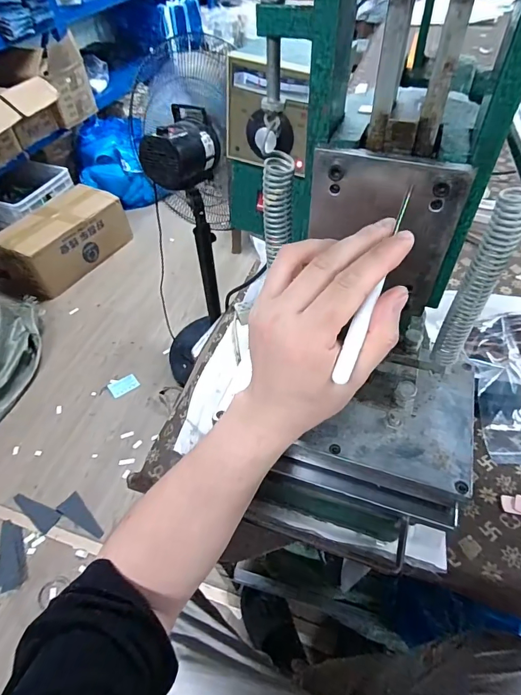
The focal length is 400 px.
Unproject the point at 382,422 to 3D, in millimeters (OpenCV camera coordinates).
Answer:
(136, 83, 435)

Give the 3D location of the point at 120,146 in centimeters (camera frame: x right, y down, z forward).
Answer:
(-73.6, -106.3, 214.5)

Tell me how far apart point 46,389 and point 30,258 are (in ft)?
1.951

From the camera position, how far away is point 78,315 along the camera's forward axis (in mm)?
1756

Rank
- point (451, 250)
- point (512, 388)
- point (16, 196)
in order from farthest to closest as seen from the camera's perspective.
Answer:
point (16, 196), point (512, 388), point (451, 250)

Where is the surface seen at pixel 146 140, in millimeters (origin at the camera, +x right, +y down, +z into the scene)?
(-269, -495, 968)

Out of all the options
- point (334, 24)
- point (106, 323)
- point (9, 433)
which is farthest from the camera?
point (106, 323)

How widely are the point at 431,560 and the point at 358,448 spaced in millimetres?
169

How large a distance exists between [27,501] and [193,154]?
3.830ft

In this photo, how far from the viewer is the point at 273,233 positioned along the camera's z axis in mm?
352

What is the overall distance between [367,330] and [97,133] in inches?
93.59

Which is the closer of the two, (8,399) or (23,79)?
(8,399)

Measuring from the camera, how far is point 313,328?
0.773ft

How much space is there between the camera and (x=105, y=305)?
178.3 centimetres

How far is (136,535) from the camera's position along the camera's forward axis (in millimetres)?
336

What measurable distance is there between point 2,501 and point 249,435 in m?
1.369

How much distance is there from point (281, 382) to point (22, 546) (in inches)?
51.55

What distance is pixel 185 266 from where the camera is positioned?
199.2cm

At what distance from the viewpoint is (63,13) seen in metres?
1.898

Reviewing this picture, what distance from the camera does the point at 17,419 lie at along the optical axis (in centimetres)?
148.3

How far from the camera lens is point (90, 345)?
1.659 meters

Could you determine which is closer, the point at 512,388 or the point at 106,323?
the point at 512,388

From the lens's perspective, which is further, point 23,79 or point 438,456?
point 23,79
